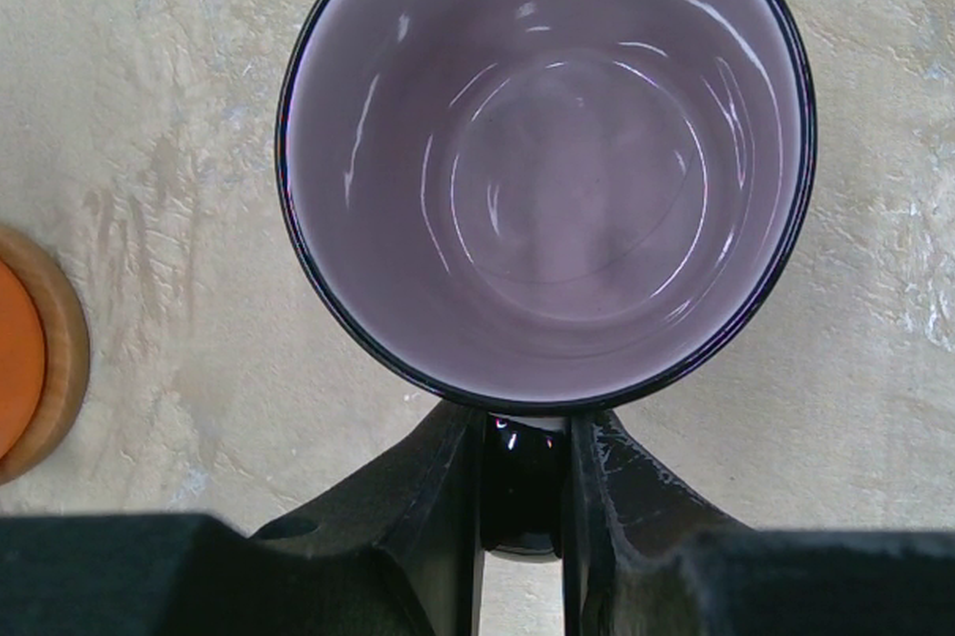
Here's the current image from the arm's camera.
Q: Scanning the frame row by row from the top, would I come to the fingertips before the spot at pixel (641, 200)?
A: No.
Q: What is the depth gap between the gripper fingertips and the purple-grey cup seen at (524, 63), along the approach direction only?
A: That'd be 5.4 cm.
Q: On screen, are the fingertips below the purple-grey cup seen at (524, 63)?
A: Yes.
